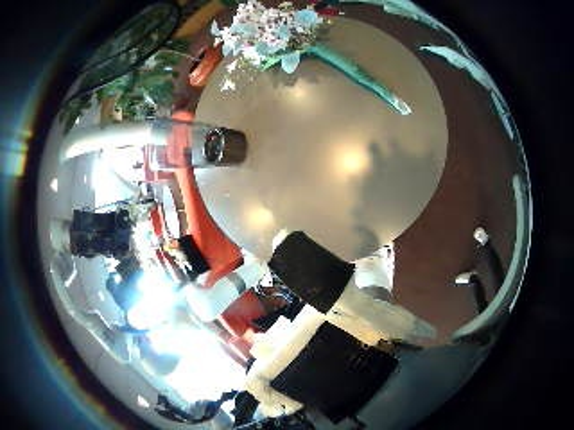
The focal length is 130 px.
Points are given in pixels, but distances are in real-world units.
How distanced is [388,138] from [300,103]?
0.214 meters

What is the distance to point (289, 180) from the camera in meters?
0.328

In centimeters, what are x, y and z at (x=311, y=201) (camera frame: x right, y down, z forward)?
(6.6, -2.4, 31.2)

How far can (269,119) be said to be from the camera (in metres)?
0.317

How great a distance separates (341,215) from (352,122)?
0.201m

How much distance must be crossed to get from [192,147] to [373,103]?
1.313 ft

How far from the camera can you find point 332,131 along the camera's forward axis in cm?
25.2

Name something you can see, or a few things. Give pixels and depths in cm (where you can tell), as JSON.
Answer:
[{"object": "vase", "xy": [225, 144], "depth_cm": 30.4}, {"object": "round table", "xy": [350, 171], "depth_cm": 25.4}, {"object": "bouquet", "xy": [273, 29]}]

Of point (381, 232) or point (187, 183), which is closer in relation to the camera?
point (381, 232)

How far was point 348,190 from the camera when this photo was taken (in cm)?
26.5

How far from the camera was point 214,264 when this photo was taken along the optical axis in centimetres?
109.3

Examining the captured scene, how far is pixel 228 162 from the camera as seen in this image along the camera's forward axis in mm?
350

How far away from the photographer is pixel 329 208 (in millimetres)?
294

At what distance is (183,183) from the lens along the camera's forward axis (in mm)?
929

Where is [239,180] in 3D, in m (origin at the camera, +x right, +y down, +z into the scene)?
(-0.139, -0.101, 0.414)

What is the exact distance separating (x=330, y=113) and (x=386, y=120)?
0.388 ft

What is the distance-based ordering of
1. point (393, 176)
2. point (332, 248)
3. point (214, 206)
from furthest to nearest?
point (214, 206), point (332, 248), point (393, 176)

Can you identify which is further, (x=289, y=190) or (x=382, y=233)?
(x=289, y=190)
